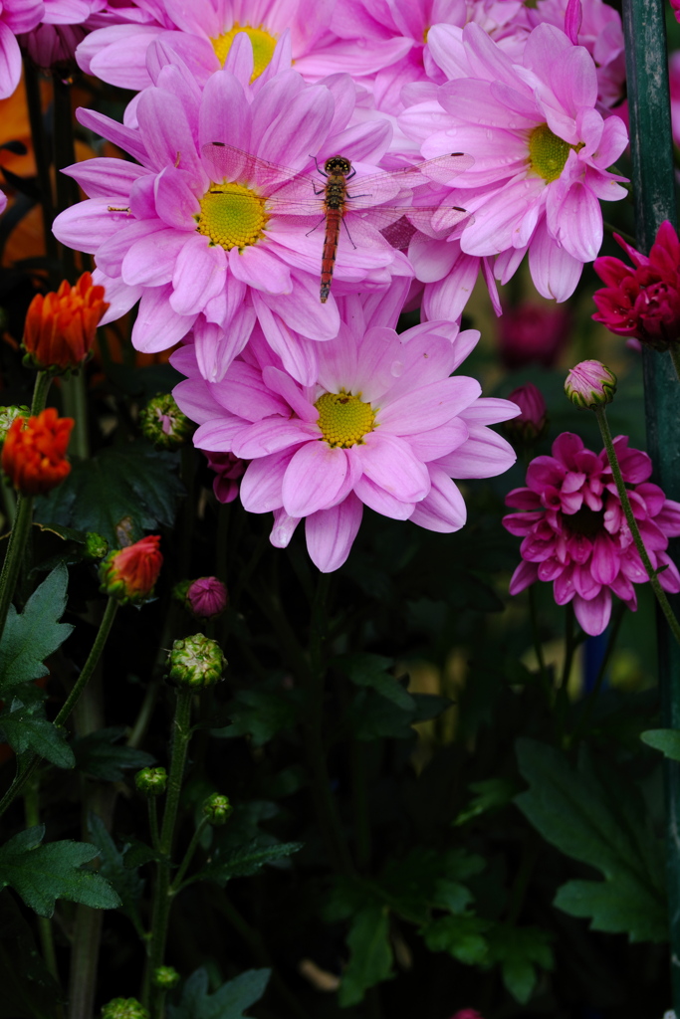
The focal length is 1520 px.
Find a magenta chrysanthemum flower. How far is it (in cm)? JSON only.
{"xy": [228, 214], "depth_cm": 36.6}
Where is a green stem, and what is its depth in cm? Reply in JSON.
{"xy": [166, 840], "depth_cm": 37.2}
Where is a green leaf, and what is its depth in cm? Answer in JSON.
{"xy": [596, 840], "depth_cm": 44.2}
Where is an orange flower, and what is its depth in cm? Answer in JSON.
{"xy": [63, 324], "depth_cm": 32.0}
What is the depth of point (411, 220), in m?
0.375
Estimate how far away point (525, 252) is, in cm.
37.4
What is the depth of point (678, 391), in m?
0.378
